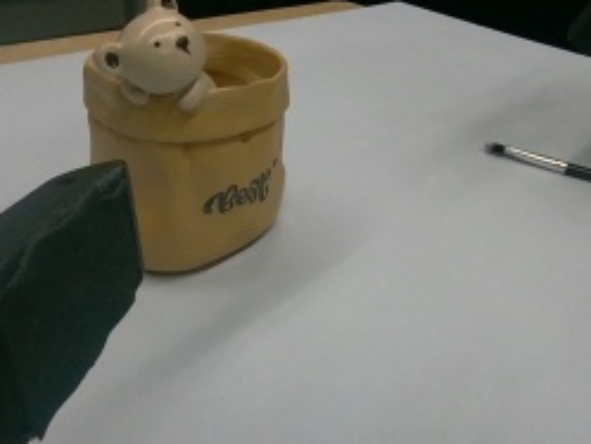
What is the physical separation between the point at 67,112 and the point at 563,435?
1.048 ft

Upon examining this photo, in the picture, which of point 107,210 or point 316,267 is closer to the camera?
point 107,210

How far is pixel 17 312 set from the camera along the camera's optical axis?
0.211 feet

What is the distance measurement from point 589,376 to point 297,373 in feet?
0.36

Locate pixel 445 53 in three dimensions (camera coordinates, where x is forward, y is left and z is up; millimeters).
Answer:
(519, -156, 176)

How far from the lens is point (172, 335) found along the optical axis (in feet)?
0.63

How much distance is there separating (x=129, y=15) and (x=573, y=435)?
193.3 centimetres

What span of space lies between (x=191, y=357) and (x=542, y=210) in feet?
0.68

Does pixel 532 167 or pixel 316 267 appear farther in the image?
pixel 532 167

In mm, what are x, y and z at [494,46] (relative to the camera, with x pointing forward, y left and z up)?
(560, -227, 200)

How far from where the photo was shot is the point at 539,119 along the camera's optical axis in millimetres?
392

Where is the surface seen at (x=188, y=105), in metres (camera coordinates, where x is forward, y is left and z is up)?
(0.176, 0.036, 0.039)

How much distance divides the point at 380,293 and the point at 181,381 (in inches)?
3.41

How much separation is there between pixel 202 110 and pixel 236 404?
99mm

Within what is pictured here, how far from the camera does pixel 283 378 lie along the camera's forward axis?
7.06 inches

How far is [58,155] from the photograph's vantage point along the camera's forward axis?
293 mm

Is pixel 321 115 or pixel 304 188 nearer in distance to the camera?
pixel 304 188

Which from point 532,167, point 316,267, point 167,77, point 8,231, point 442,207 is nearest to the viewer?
point 8,231

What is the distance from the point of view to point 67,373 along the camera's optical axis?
7.3 cm

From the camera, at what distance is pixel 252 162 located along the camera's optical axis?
20.8 cm

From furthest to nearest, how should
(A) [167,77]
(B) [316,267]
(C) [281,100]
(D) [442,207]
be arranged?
(D) [442,207] → (B) [316,267] → (C) [281,100] → (A) [167,77]

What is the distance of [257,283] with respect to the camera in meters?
0.22

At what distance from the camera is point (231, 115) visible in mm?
189
